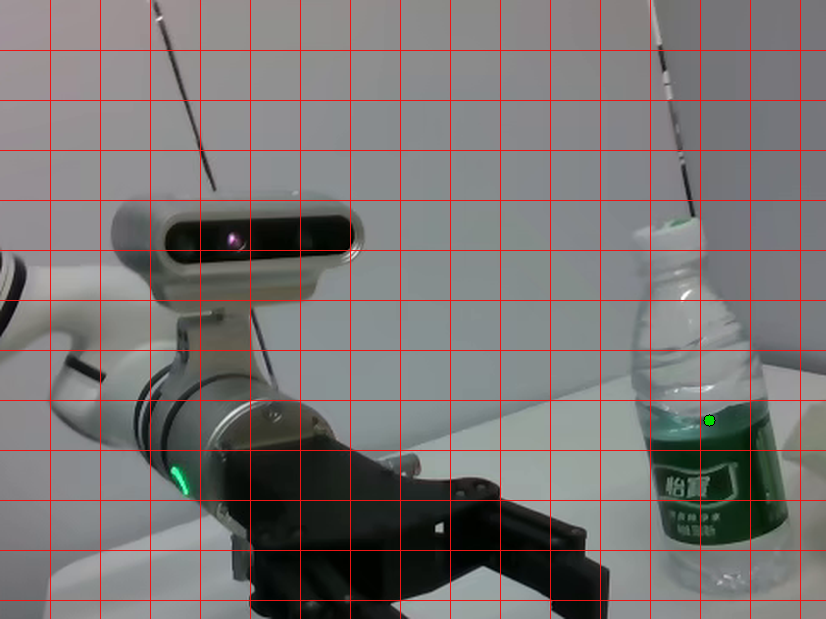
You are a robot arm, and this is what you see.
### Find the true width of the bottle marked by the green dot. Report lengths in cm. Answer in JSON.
{"answer_cm": 5.8}

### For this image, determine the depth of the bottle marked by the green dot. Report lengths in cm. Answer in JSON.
{"answer_cm": 47.3}

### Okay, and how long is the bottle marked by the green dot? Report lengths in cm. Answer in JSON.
{"answer_cm": 18.0}

